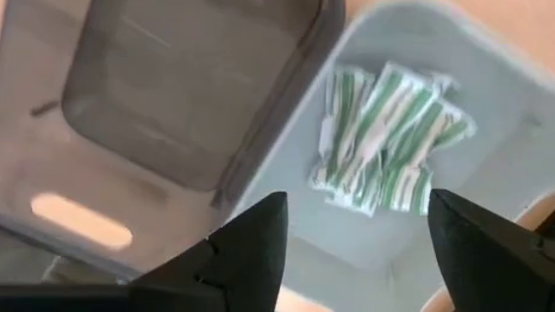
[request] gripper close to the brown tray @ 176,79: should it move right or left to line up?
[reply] Left
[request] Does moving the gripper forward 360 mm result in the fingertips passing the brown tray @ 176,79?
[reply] Yes
